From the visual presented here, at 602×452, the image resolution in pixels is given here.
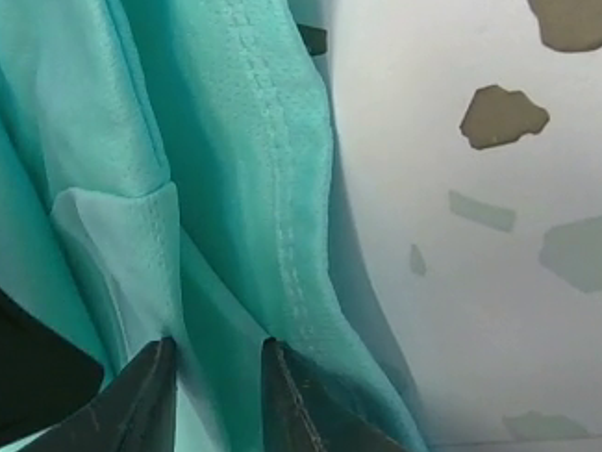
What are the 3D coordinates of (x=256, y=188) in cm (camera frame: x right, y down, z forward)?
(-0.8, -0.7, 12.9)

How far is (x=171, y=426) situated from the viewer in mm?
138

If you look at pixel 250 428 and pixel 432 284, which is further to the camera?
pixel 250 428

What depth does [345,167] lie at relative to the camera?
0.124m

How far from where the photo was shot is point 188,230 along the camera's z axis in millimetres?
149

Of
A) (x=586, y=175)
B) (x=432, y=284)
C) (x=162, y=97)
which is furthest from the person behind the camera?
(x=162, y=97)

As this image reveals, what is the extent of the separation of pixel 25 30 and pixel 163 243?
2.38 inches

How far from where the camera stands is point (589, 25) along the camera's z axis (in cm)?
9.1

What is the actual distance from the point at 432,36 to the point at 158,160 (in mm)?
55

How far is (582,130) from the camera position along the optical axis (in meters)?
0.095

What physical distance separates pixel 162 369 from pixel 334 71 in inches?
2.30

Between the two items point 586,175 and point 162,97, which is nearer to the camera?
point 586,175

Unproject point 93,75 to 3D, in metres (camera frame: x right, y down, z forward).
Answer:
(-0.039, -0.028, 0.135)

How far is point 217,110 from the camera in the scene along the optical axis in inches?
5.11

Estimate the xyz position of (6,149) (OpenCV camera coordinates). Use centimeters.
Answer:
(-7.5, -2.0, 18.0)

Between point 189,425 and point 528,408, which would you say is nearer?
point 528,408

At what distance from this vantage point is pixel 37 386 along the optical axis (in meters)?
0.155

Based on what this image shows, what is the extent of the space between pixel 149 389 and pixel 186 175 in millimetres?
49

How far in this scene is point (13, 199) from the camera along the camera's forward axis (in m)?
0.177

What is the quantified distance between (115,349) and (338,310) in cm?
7.3

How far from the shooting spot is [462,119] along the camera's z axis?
0.107m

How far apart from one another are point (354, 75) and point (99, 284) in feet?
0.281

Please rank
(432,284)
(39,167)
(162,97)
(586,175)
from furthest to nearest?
1. (39,167)
2. (162,97)
3. (432,284)
4. (586,175)
